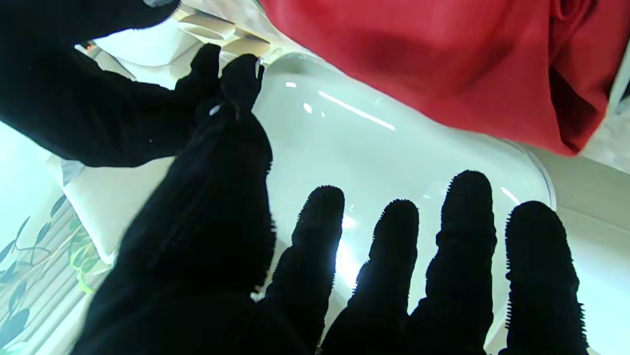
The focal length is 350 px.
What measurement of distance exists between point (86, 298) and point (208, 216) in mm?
500

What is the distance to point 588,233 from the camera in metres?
0.277

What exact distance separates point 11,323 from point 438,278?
617mm

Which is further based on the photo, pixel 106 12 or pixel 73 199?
pixel 73 199

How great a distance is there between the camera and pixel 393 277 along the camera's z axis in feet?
0.393

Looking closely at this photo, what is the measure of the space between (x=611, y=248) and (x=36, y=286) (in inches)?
26.86

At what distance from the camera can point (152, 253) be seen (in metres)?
0.064

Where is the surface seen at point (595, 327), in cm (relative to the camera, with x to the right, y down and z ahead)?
(20.8, 11.1, 25.1)

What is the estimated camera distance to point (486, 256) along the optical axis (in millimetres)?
110

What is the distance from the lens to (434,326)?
0.327 feet

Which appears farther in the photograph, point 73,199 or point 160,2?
point 73,199

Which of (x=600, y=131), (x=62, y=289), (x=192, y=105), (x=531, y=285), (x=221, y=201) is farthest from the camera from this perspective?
(x=62, y=289)

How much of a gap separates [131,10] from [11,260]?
1.994ft

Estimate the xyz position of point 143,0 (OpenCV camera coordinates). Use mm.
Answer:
(-70, -73, 144)

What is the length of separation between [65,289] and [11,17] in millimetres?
462

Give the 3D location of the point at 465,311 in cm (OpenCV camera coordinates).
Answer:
(4.4, 3.9, 10.0)

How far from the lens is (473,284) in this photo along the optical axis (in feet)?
0.345

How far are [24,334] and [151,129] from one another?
0.476 metres

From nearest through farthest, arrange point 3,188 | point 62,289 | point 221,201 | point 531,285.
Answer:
1. point 221,201
2. point 531,285
3. point 62,289
4. point 3,188

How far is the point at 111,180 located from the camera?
22.24 inches

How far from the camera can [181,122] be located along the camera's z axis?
0.624 ft

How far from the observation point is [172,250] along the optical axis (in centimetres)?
6.3

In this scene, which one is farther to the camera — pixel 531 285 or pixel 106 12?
pixel 106 12
